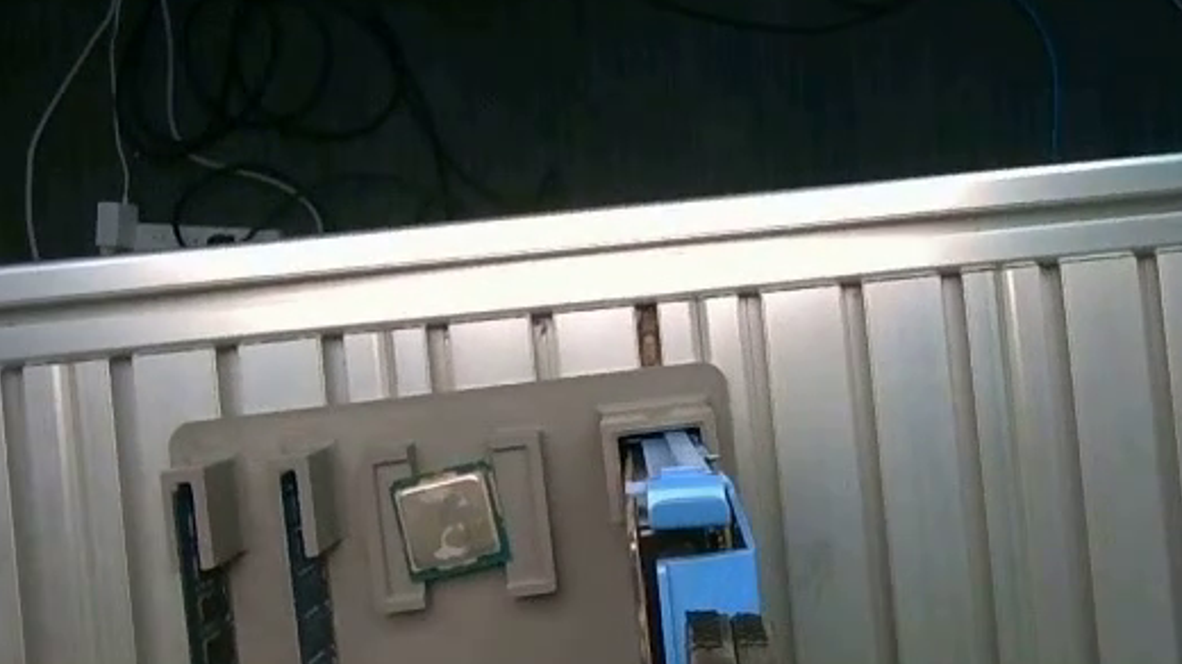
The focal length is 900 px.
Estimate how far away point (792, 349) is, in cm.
34.8
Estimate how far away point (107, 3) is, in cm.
116.1
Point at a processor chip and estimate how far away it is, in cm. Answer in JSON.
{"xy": [448, 519], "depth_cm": 32.0}
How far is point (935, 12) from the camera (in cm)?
119.3
